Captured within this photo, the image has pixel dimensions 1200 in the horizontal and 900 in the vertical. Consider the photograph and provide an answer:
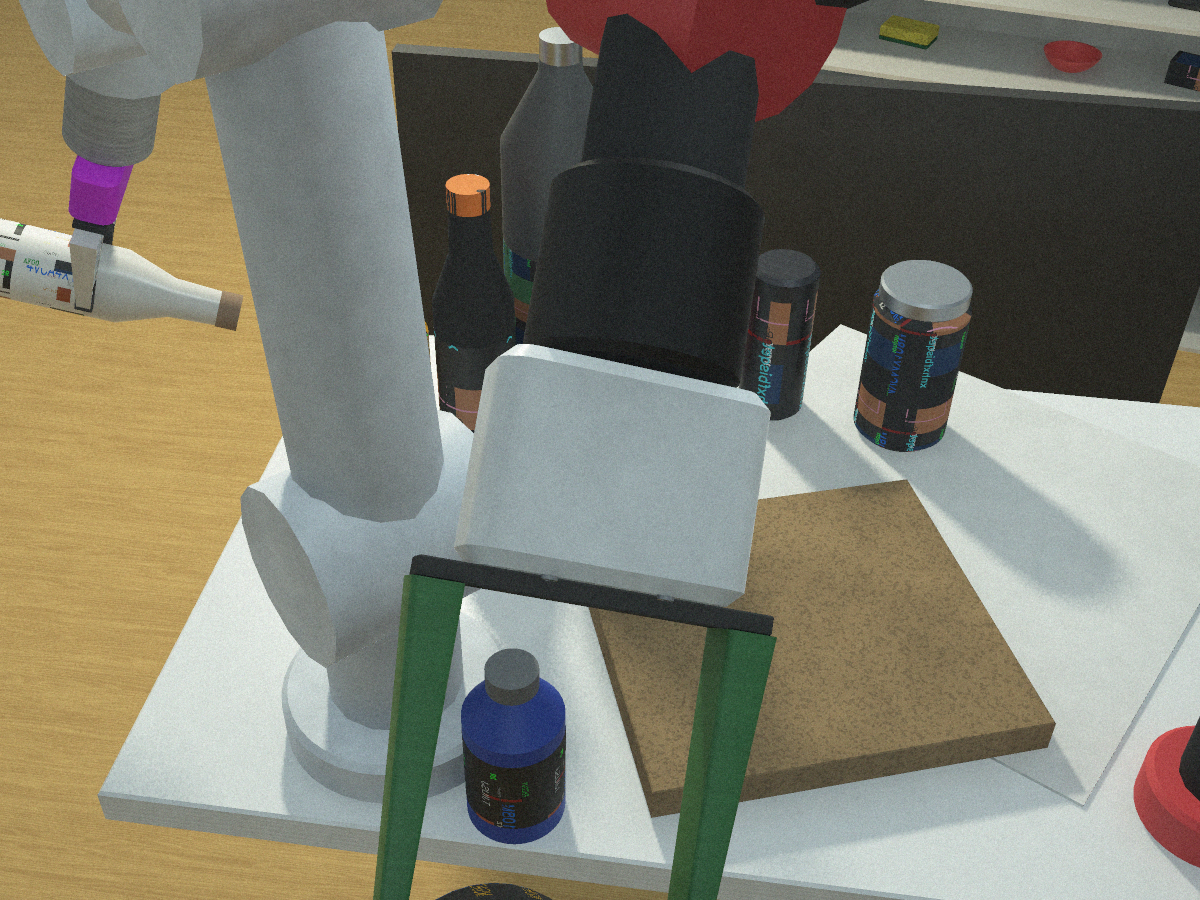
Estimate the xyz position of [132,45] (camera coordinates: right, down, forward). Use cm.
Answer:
(-29.8, -25.8, 86.9)

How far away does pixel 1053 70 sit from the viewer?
221.3 centimetres

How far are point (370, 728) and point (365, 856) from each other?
76.9 centimetres

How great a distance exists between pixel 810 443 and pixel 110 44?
1.917 feet

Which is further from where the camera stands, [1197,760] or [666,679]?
[666,679]

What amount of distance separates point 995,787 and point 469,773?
1.055 feet

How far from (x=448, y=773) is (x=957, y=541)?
1.377ft

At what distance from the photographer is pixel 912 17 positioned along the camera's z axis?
236.2cm

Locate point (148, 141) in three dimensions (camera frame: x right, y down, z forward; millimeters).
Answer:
(-322, -220, 972)

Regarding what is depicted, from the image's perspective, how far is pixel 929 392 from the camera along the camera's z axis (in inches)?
40.78

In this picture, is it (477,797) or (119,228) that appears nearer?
(477,797)

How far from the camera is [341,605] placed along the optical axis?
0.70m

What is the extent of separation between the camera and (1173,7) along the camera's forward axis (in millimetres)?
2076

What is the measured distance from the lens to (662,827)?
0.81 m

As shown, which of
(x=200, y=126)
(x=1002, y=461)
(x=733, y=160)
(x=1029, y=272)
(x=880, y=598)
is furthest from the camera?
(x=200, y=126)

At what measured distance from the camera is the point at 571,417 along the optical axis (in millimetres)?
378

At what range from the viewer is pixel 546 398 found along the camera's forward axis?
377 mm
